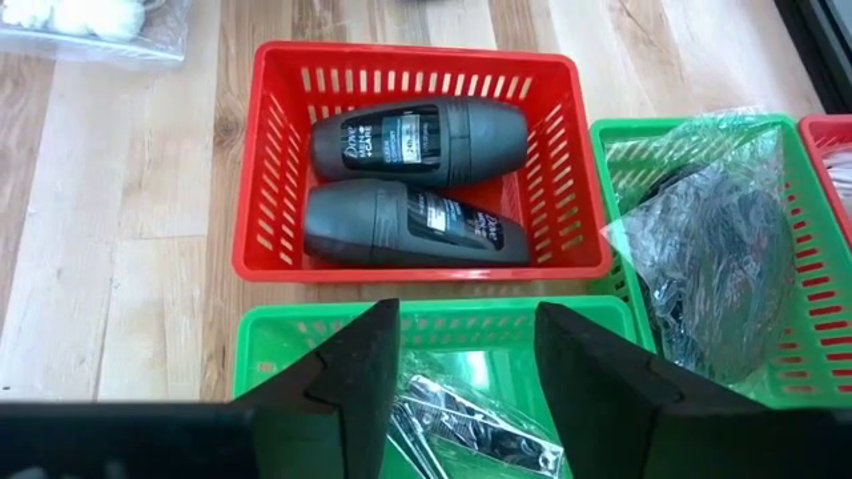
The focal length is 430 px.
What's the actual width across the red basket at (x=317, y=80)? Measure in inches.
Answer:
6.0 inches
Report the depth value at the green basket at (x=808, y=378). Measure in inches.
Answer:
8.3 inches
